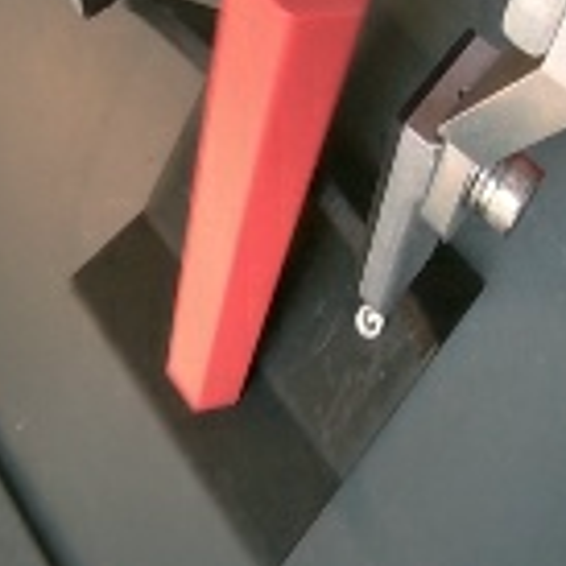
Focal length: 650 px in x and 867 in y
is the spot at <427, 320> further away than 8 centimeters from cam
yes
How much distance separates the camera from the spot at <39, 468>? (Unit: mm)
roughly 335 millimeters
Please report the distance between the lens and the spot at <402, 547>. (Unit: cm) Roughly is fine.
roughly 26 centimeters
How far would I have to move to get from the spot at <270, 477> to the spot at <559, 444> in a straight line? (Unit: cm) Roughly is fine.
roughly 10 centimeters
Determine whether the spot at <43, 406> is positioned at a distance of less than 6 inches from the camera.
no
